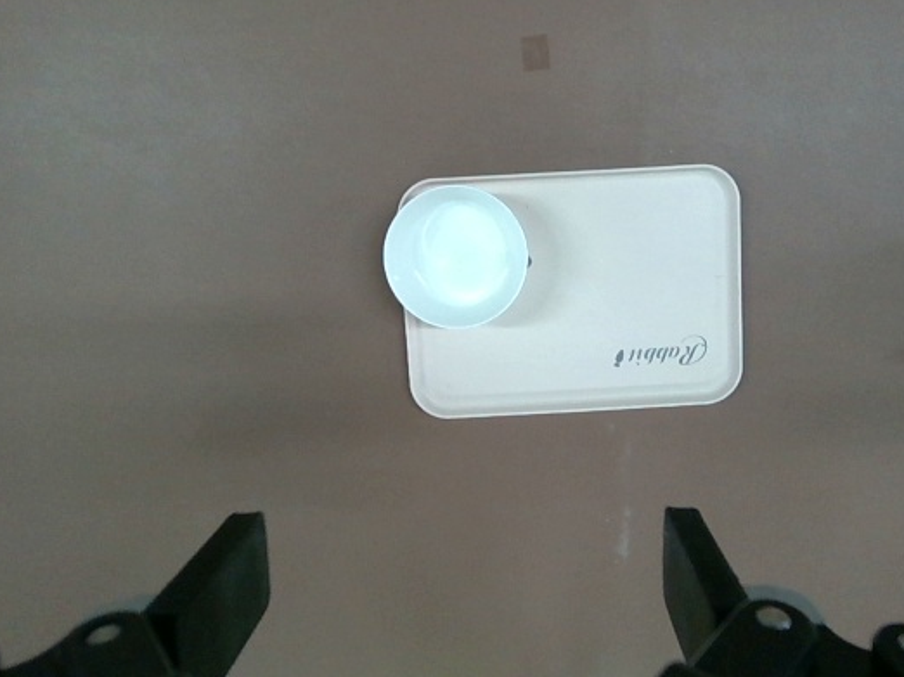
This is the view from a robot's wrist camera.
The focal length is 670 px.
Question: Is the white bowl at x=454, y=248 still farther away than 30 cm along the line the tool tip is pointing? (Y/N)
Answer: Y.

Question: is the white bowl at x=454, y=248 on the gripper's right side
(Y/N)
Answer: N.

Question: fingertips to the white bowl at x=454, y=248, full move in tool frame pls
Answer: 4.0 cm left, 4.2 cm up, 43.4 cm forward.

